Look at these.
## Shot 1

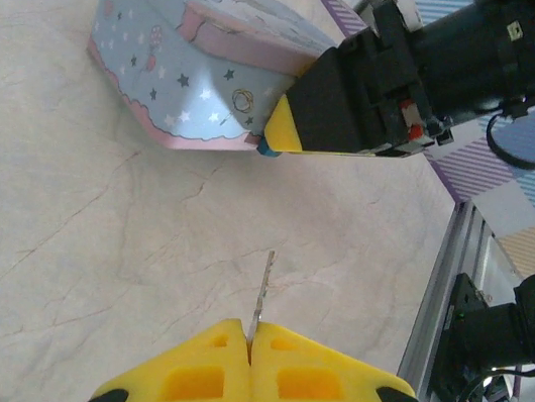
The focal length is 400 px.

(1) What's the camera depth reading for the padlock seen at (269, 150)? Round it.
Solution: 27 cm
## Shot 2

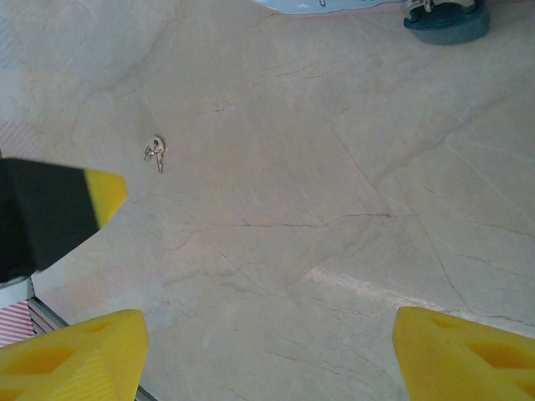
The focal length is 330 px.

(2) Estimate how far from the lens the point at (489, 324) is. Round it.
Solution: 15 cm
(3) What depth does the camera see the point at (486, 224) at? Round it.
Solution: 14 cm
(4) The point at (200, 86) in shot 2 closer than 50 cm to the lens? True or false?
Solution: True
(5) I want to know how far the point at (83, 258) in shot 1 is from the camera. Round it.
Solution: 21 cm
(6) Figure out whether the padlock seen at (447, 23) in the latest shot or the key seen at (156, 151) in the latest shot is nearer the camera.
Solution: The padlock
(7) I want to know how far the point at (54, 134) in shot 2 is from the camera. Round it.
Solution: 39 cm
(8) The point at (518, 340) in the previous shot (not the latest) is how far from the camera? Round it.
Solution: 40 cm
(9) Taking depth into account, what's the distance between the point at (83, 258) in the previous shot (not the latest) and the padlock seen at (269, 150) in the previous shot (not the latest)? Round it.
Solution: 13 cm
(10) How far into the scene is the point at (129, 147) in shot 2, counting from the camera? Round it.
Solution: 30 cm
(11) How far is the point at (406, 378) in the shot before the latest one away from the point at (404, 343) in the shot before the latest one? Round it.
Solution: 3 cm
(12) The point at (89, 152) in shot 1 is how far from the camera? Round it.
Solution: 24 cm
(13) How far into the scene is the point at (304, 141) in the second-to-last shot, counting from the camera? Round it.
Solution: 23 cm
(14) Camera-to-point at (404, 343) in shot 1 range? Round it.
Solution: 39 cm
